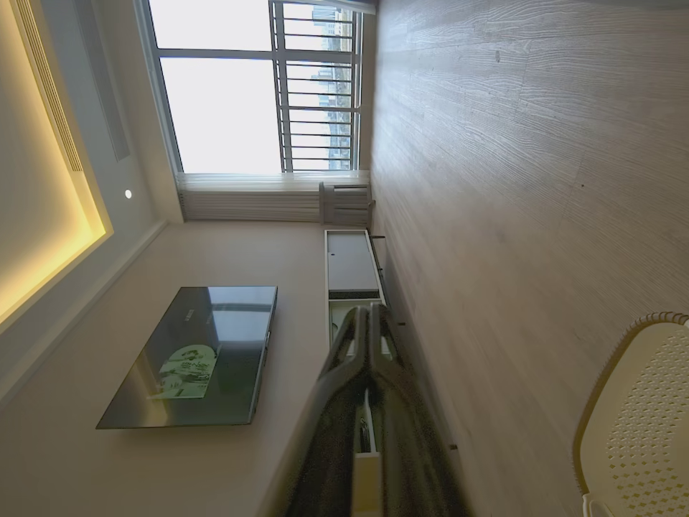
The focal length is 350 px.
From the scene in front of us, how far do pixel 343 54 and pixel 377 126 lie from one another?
0.861m

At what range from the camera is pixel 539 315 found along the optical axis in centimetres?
81.4

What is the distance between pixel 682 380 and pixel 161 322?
8.897 feet

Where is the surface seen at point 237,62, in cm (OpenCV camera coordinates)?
(-106.3, -195.1, 356.4)

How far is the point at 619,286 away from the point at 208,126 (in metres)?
4.093

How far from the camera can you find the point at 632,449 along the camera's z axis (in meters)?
0.412

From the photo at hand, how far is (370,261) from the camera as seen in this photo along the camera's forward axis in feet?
8.169

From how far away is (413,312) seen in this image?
7.004ft

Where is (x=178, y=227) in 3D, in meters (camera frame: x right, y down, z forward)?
(-1.808, -0.338, 3.976)

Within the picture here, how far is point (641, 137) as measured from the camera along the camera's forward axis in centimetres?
51.3

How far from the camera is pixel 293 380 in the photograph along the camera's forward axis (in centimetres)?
211.7

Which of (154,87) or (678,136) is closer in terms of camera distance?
(678,136)

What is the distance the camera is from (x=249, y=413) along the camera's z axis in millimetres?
1863

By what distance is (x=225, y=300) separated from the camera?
8.816ft

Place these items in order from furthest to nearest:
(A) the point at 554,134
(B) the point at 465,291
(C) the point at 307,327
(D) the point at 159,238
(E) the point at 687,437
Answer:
(D) the point at 159,238, (C) the point at 307,327, (B) the point at 465,291, (A) the point at 554,134, (E) the point at 687,437

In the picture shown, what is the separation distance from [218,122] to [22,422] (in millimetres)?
3044

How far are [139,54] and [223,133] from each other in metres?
0.989

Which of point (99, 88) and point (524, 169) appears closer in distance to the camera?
point (524, 169)

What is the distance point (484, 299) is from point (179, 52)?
3.855 metres

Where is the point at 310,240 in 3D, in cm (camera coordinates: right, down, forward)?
(-33.9, -18.0, 360.1)

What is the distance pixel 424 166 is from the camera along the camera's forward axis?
175.3 cm

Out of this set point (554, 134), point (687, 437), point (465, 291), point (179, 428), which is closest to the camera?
point (687, 437)

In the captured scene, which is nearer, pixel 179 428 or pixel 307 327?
pixel 179 428
